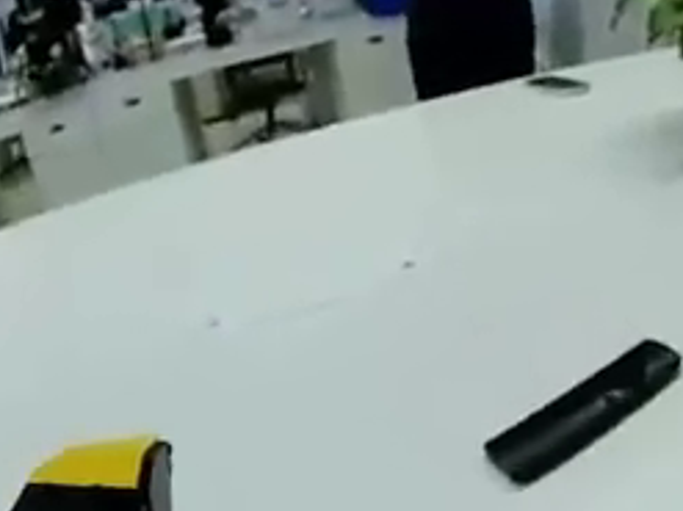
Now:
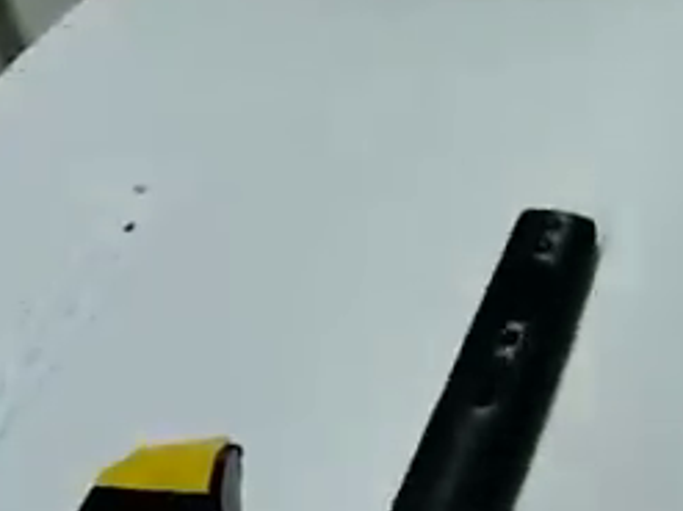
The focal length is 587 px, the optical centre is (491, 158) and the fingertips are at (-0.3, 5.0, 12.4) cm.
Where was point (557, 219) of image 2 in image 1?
[665, 351]
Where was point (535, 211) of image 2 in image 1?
[653, 342]
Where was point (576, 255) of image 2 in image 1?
[662, 375]
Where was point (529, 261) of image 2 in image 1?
[640, 364]
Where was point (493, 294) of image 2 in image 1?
[606, 372]
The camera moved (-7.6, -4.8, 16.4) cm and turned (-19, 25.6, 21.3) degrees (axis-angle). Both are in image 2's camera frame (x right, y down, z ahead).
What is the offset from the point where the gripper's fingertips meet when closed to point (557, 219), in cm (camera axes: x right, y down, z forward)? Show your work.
Same point in image 1: (665, 351)
Lens distortion: too large to triangulate
Depth by eye ≈ 25.9 cm
Right of the camera = (x - centre x) × depth / focal length = (557 - 491) × 25.9 / 587 = 2.9 cm
Down from the camera = (y - centre y) × depth / focal length = (219 - 158) × 25.9 / 587 = 2.7 cm
From the fingertips = (right, down, depth) - fingertips = (2.9, 2.7, 25.9) - (-0.3, 5.0, 12.4) = (3.2, -2.3, 13.5) cm
Between the fingers? no
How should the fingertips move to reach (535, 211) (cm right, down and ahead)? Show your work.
Same point in image 1: (653, 342)
Lens distortion: too large to triangulate
Depth by eye ≈ 26.5 cm
Right of the camera = (x - centre x) × depth / focal length = (535 - 491) × 26.5 / 587 = 2.0 cm
Down from the camera = (y - centre y) × depth / focal length = (211 - 158) × 26.5 / 587 = 2.4 cm
From the fingertips = (right, down, depth) - fingertips = (2.0, 2.4, 26.5) - (-0.3, 5.0, 12.4) = (2.3, -2.6, 14.1) cm
Between the fingers? no
